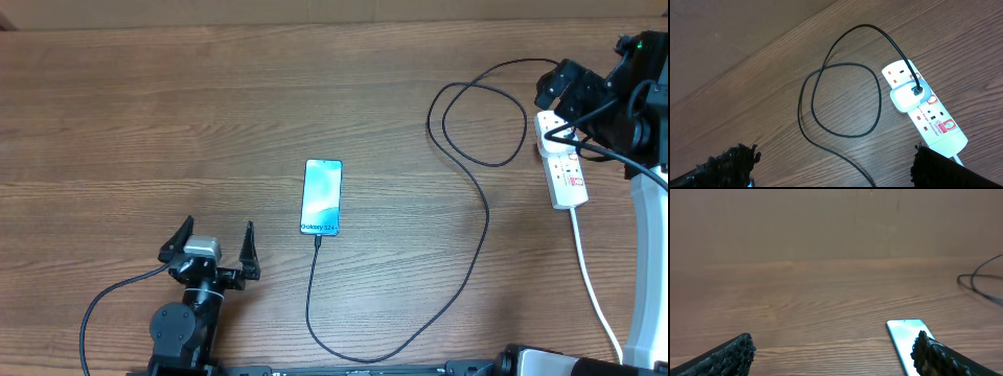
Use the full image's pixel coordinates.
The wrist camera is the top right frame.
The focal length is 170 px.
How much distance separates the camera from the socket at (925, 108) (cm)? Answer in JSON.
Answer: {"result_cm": 32.3}
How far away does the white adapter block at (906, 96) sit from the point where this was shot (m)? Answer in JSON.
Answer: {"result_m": 0.307}
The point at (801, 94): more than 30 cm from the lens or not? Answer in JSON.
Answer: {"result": true}
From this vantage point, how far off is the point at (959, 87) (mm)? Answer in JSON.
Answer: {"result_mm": 336}
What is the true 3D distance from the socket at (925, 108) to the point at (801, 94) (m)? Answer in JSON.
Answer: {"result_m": 0.291}
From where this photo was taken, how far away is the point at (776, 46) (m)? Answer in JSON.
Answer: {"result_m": 0.509}
